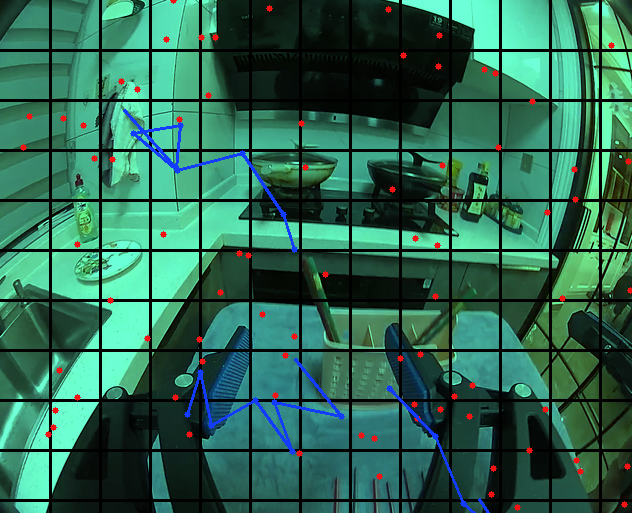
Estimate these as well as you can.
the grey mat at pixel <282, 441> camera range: 285 mm
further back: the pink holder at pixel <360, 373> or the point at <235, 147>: the point at <235, 147>
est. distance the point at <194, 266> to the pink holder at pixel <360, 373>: 425 mm
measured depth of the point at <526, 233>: 941 mm
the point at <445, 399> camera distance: 65 mm
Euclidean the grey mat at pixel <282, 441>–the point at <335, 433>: 75 mm
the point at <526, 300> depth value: 851 mm
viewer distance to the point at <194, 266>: 537 mm
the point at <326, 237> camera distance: 720 mm
